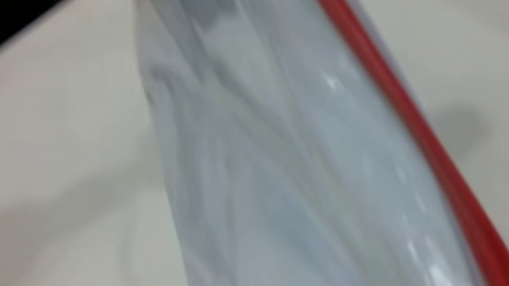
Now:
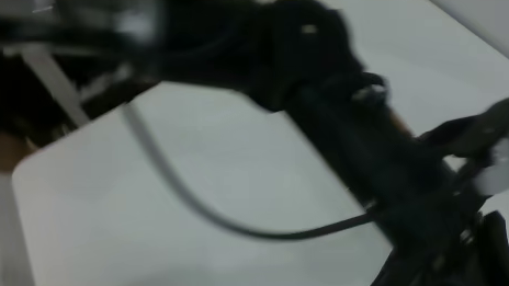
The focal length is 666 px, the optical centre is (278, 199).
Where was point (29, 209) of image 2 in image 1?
out of view
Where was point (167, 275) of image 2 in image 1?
out of view
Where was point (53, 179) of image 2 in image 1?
out of view
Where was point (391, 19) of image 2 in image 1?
out of view
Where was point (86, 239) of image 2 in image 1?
out of view
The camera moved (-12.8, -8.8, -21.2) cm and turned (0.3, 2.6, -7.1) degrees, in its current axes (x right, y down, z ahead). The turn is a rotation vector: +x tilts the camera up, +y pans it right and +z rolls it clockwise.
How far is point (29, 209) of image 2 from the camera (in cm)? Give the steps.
Same point in image 1: out of view, so can't triangulate
Estimated depth ~ 82.5 cm
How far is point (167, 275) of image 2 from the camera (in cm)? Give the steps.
Same point in image 1: out of view, so can't triangulate
Estimated depth ~ 68.3 cm
